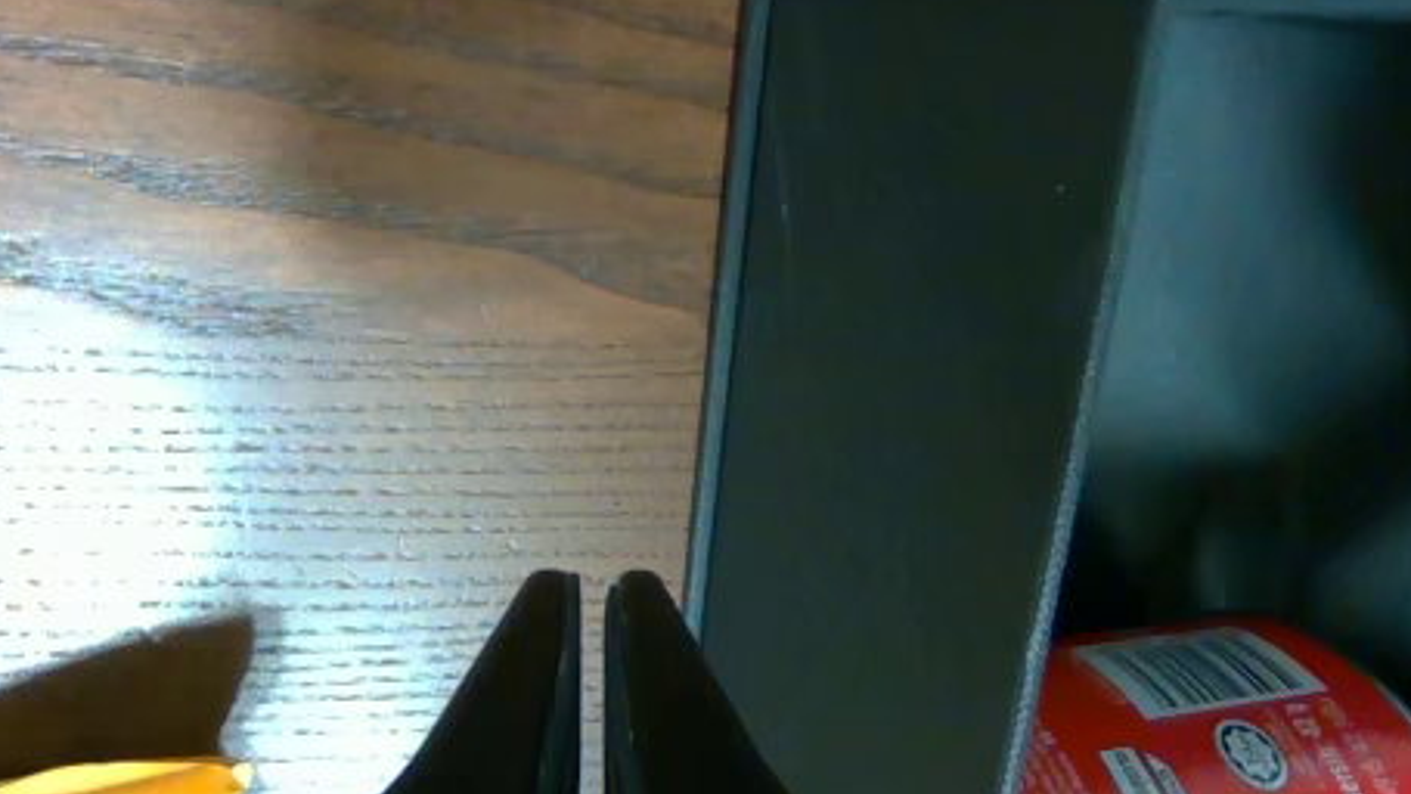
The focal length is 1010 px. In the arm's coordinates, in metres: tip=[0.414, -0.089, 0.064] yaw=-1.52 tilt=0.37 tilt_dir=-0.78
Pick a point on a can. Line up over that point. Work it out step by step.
Can: at (1210, 721)
Where the gripper would land: (458, 381)
Error right in the image ≈ 0.107 m
Error up in the image ≈ -0.045 m
Image right, in the arm's axes = (cos(yaw), sin(yaw)) = (cos(-1.52), sin(-1.52)) = (0.051, -0.999)
Image up, in the arm's axes = (-sin(yaw), cos(yaw)) = (0.999, 0.051)
Move = error right * image right + error up * image up = 0.107 * (0.051, -0.999) + (-0.045) * (0.999, 0.051) = (-0.039, -0.109) m
New position = tip + move = (0.414, -0.089) + (-0.039, -0.109) = (0.375, -0.198) m
Distance to move = sqrt((-0.039)^2 + (-0.109)^2) = 0.116 m
Already lined up (within 0.02 m)? 0.116 >= 0.02, so no
